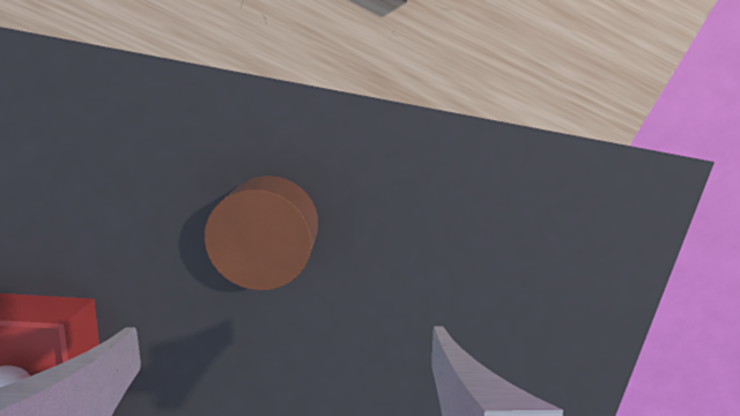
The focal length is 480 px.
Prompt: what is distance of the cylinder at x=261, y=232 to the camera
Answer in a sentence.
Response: Its depth is about 24 centimetres.

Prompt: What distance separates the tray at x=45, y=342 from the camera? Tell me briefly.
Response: 29 centimetres, roughly.

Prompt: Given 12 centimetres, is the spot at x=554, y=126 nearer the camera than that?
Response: No

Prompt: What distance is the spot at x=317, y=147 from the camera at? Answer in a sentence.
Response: It's 26 centimetres away.

